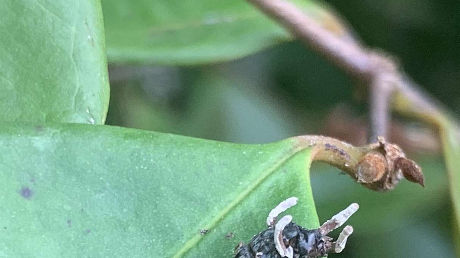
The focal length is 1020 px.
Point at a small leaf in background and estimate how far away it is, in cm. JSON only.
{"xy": [185, 14], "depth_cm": 10.3}
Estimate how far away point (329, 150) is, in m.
0.065
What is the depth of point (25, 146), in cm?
5.7
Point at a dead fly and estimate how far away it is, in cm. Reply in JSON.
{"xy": [290, 244], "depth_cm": 6.0}
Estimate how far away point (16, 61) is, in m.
0.060
